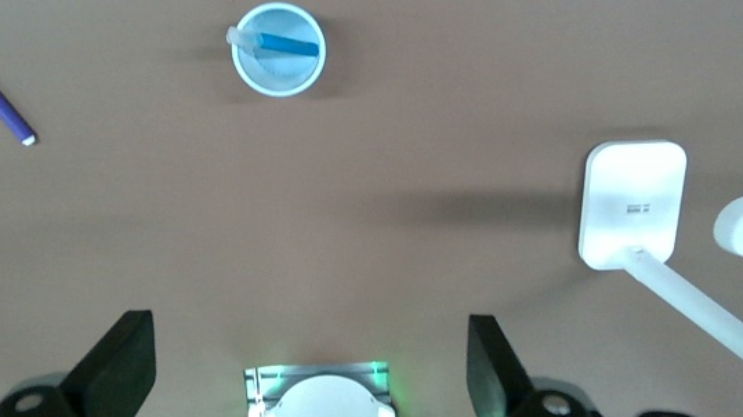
Query: In the gripper's camera frame: up or down to point at the blue marker at (286, 47)?
Result: Up.
Query: Is the gripper to the left of the blue marker at (286, 47) in the image? Write 1 for yes and 0 for no.
Result: 0
Query: Along the tool's pointing axis, how far past the tip is the blue marker at (286, 47)? A rough figure will do.
Result: 16 inches.
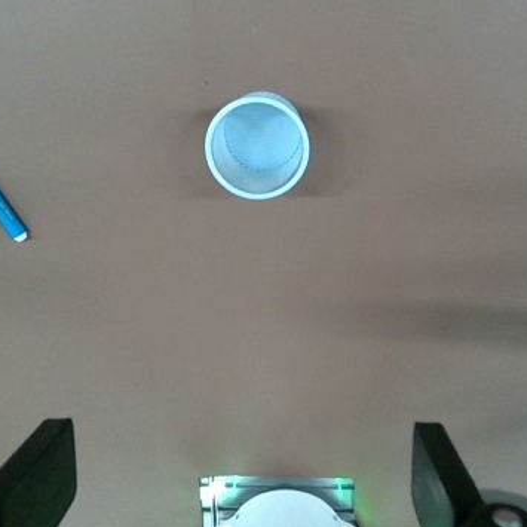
Query: In the gripper's camera frame: up or down to point at the pale blue cup at (257, 146)?
Result: Up.
Query: Along the tool's pointing axis, how far past the tip is the pale blue cup at (257, 146)? A rough figure will do.
Result: 17 inches.
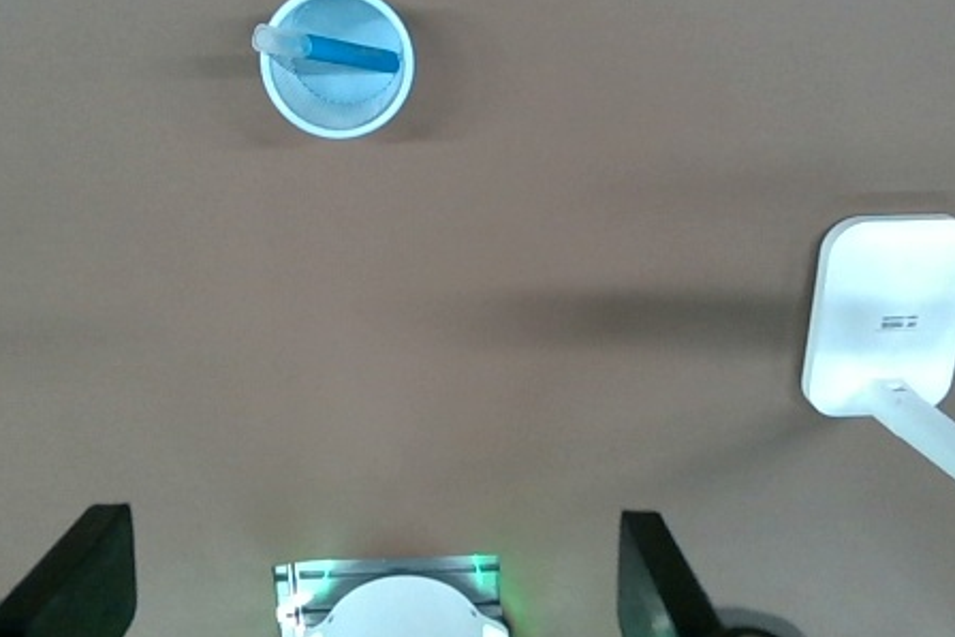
Query: In the gripper's camera frame: up or down to point at the blue marker at (340, 52)?
Result: Up.
Query: Along the tool's pointing axis, how far past the tip is the blue marker at (340, 52)? A rough figure will do.
Result: 15 inches.
